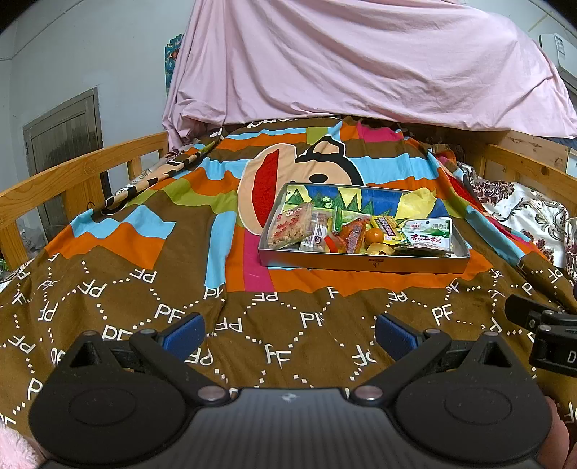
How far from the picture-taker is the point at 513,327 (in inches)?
9.14

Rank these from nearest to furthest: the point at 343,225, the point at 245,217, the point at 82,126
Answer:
the point at 343,225 < the point at 245,217 < the point at 82,126

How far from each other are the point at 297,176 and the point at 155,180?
1.138 ft

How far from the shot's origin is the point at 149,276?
31.8 centimetres

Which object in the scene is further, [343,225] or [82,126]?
[82,126]

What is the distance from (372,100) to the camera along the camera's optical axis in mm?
720

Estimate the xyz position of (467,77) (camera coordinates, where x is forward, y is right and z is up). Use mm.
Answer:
(569, 561, 547)

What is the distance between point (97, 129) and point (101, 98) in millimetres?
184

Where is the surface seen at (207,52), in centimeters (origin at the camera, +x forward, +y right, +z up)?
(79.2, -32.2, 77.2)

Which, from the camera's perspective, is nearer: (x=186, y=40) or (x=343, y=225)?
(x=343, y=225)

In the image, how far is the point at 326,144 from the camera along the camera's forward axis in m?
0.687

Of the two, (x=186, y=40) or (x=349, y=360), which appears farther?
(x=186, y=40)

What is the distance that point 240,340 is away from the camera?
27.0 centimetres

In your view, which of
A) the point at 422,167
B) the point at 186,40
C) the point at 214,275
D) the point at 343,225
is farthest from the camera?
the point at 186,40

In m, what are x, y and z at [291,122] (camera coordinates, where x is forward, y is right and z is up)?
(0.777, 0.004, 0.404)

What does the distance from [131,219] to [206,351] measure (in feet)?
0.827

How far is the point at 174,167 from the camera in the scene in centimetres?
64.6

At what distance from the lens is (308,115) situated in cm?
77.8

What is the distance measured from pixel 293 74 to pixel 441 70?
505 mm

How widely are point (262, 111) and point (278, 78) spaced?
0.463 feet

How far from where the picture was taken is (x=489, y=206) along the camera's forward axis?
540 millimetres

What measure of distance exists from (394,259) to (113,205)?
537 mm

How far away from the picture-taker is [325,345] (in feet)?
0.875
